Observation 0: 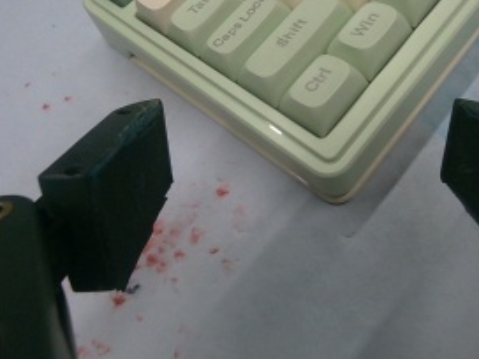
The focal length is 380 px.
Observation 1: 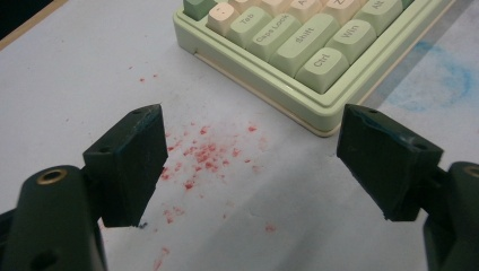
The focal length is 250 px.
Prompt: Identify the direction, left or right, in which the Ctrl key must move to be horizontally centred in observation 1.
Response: Left

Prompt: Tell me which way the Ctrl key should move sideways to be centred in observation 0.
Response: Left

